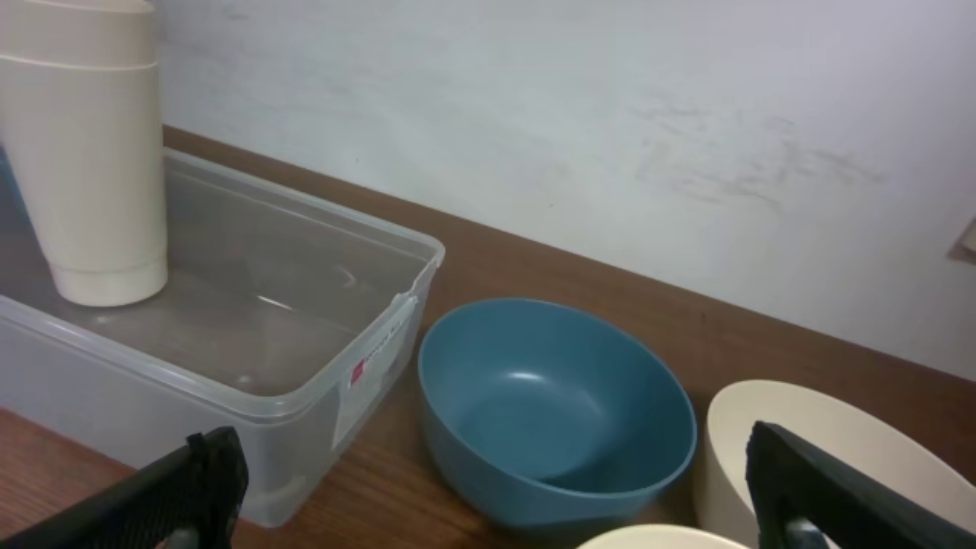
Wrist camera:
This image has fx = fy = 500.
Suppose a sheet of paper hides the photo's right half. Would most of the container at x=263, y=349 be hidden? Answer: no
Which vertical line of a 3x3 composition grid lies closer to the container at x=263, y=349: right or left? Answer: left
